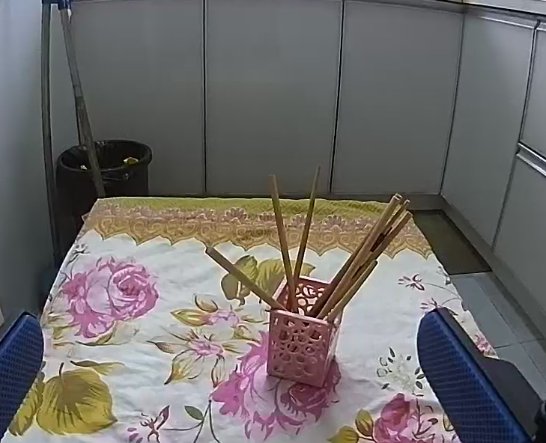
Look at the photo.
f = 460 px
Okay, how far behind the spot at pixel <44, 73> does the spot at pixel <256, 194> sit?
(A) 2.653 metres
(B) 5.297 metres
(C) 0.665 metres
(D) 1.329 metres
(C) 0.665 metres
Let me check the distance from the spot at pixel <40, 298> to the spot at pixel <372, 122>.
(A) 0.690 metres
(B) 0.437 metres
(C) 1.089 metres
(C) 1.089 metres
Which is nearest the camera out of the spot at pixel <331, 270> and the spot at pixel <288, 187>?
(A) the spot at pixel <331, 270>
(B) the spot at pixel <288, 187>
(A) the spot at pixel <331, 270>
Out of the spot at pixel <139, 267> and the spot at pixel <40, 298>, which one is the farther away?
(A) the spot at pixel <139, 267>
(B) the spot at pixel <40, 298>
(B) the spot at pixel <40, 298>
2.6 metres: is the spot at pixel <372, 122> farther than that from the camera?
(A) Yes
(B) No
(B) No
